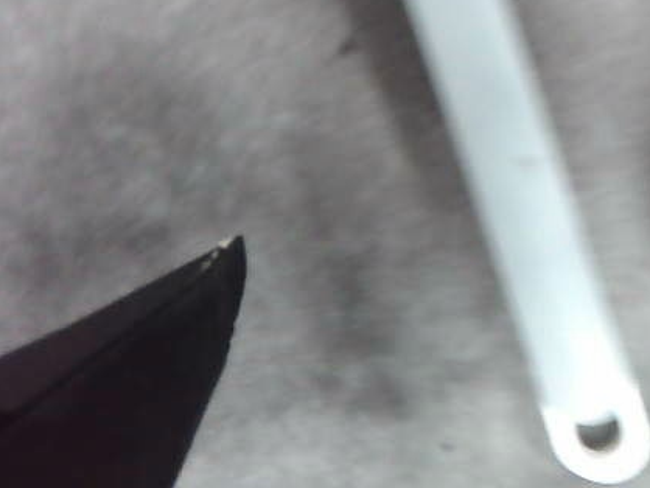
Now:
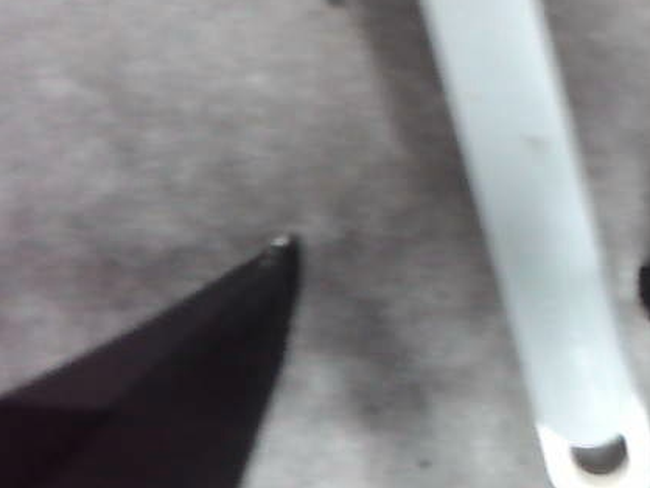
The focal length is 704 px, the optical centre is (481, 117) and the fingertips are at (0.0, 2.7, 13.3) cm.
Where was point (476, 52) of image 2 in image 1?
[473, 86]
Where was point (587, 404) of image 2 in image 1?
[585, 385]
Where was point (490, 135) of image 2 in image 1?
[486, 154]
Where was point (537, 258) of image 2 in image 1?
[534, 264]
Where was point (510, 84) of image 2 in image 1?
[504, 113]
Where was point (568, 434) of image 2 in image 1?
[571, 413]
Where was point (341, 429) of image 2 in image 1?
[373, 419]
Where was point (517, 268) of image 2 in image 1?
[516, 269]
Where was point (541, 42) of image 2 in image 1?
[525, 79]
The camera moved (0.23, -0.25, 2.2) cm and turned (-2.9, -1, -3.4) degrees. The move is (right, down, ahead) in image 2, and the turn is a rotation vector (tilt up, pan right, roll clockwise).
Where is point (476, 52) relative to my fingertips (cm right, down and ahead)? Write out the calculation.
In image 1: (473, 86)
Lens distortion: small, but there's too little parallax to triangulate reliably
Depth ≈ 12.5 cm
Right of the camera = (x - centre x) · depth / focal length = (476 - 481) · 12.5 / 704 = -0.1 cm
Down from the camera = (y - centre y) · depth / focal length = (52 - 117) · 12.5 / 704 = -1.2 cm
Offset = (right, down, depth) - fingertips = (-0.1, -1.2, 12.5) - (0.0, 2.7, 13.3) = (-0.1, -3.9, -0.8) cm
Between the fingers? no
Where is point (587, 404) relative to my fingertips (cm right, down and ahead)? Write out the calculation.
In image 1: (585, 385)
Lens distortion: small
Corrected for the turn = (585, 385) rotated by (2.9, 1, 3.4) degrees = (581, 351)
Shift in y = 351 - 404 = -53 px
Pixels from centre = 351 - 117 = 234 px
Depth = (focal length · move down - pixels from centre · move ahead) / shift = (704 · (-0.25) - 234 · 2.2) / (-53) = (-176 - 514.8) / (-53) = -690.8 / (-53) = 13.0 cm
Right of the camera = (x - centre x) · depth / focal length = (587 - 481) · 13.0 / 704 = 2.0 cm
Down from the camera = (y - centre y) · depth / focal length = (404 - 117) · 13.0 / 704 = 5.3 cm
Offset = (right, down, depth) - fingertips = (2.0, 5.3, 13.0) - (0.0, 2.7, 13.3) = (2.0, 2.6, -0.3) cm
Between the fingers? no
